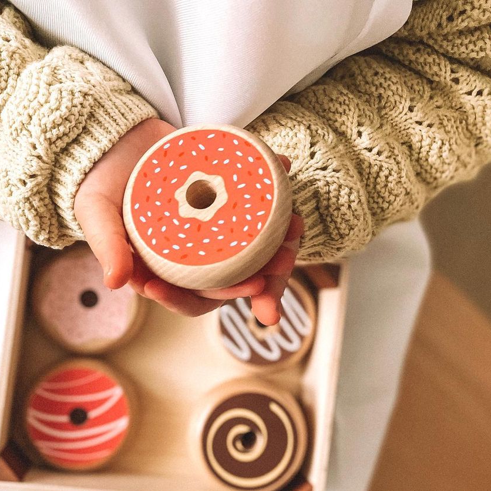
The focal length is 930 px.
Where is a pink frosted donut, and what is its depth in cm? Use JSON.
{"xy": [208, 205], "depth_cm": 39.0}
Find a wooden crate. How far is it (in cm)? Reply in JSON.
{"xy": [165, 401], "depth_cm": 61.8}
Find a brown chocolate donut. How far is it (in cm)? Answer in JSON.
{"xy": [252, 438], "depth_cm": 59.9}
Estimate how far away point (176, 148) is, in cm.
38.4
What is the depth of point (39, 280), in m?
0.59
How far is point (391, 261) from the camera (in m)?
0.66
